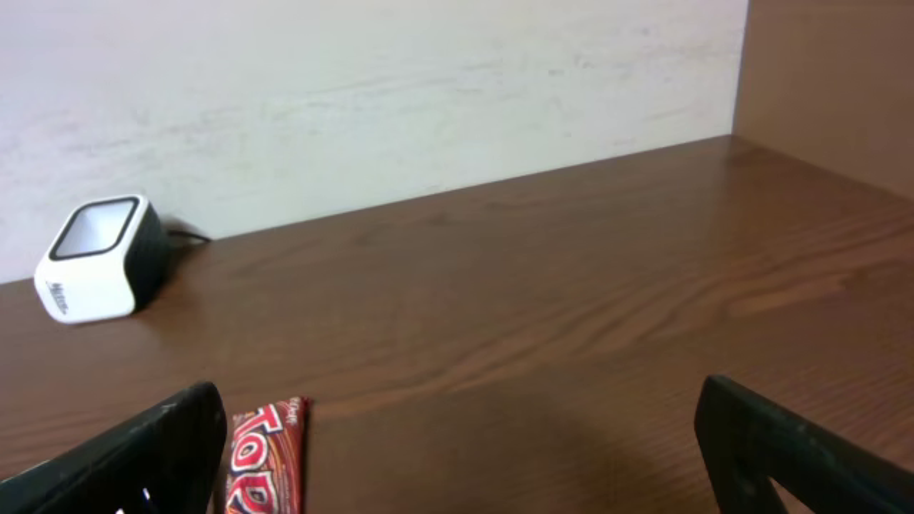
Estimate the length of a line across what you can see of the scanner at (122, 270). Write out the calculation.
Physical span ≈ 12.1 cm
Opposite edges: (68, 219), (152, 298)
Span in the image = √((152 - 68)² + (298 - 219)²) = 115 px
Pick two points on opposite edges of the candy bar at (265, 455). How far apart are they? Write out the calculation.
Physical span ≈ 4.0 cm
Opposite edges: (232, 454), (304, 457)
Span in the image = √((304 - 232)² + (457 - 454)²) = 72 px
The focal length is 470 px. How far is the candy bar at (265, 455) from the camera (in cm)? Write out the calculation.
Depth = focal length · physical span / span in the image = 470 · 4.0 / 72 = 26.1 cm
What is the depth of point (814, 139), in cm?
51.9
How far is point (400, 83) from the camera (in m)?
0.529
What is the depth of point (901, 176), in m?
0.443
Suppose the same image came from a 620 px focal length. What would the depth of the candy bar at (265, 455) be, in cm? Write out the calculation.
Depth = focal length · physical span / span in the image = 620 · 4.0 / 72 = 34.4 cm
